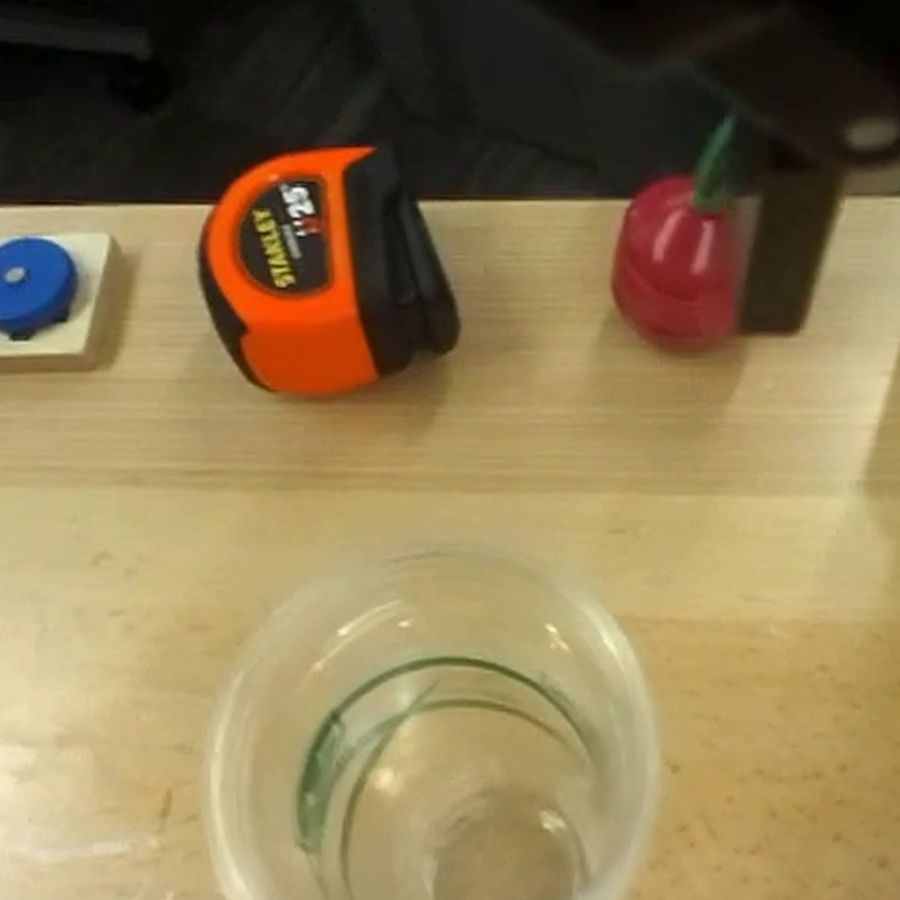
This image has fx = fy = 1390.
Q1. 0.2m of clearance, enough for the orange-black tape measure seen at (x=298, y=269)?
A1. yes

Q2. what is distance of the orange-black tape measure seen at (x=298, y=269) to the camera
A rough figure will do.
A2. 0.45m

